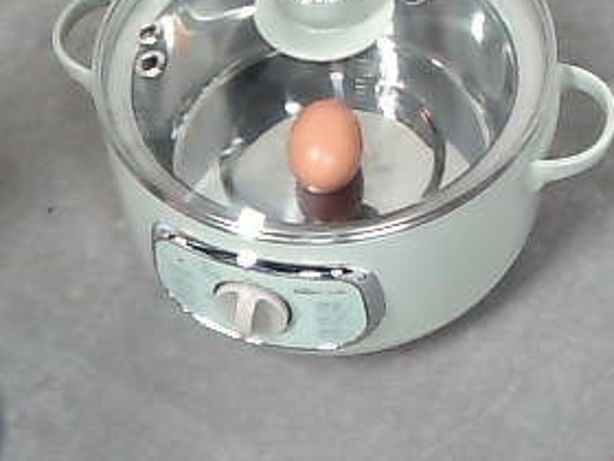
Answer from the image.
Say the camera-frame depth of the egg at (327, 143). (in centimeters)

About 54.1 centimeters

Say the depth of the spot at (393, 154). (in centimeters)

About 61.3 centimeters

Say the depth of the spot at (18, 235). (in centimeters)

About 63.0 centimeters

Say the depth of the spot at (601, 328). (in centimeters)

About 56.2 centimeters

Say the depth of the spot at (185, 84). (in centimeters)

About 59.3 centimeters

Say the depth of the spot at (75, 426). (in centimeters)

About 55.8 centimeters

